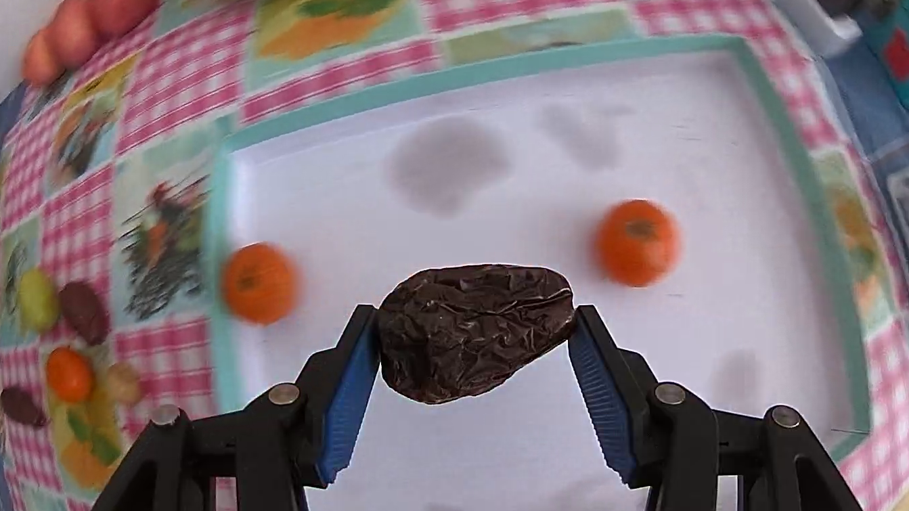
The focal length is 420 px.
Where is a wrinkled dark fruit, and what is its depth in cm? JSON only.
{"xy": [460, 330], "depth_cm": 9.5}
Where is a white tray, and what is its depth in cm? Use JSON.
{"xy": [373, 187], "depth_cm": 19.7}
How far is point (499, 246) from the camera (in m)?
0.183
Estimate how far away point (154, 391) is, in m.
0.169
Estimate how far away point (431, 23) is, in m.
0.224
